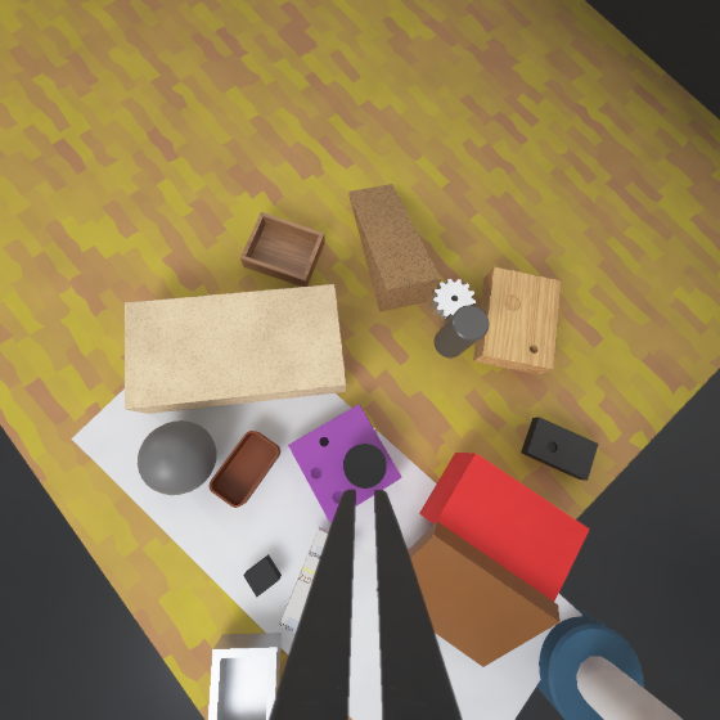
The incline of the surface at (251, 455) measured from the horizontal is 0 deg.
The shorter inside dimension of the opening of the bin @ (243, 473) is 0.03m.
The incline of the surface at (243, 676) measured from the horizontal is 0 deg.
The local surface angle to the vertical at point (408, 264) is 68 deg.
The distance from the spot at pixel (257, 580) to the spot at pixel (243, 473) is 0.10m.
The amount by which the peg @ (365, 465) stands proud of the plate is 0.02m.
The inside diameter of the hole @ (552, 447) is 0.01m.
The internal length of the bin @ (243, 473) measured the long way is 0.06m.
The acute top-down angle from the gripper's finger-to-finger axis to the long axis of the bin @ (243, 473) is 56 deg.
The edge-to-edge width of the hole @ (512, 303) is 0.02m.
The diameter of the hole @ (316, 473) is 0.01m.
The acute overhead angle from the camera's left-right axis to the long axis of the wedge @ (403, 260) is 76 deg.
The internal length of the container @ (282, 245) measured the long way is 0.07m.
